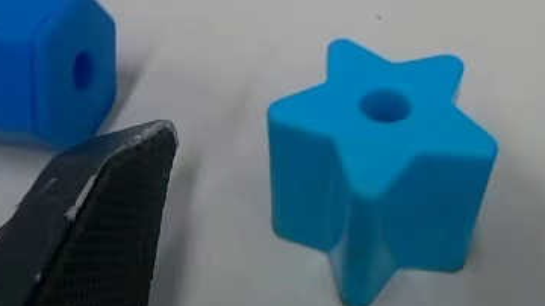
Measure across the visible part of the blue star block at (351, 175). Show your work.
Physical size ≈ 3.5 cm
Edge pixels: (269, 163), (483, 194)
Size in pixels = √((483 - 269)² + (194 - 163)²) = 216 px
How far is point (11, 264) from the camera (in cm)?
6.0
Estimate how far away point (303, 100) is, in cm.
9.7
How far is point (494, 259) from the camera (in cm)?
10.6
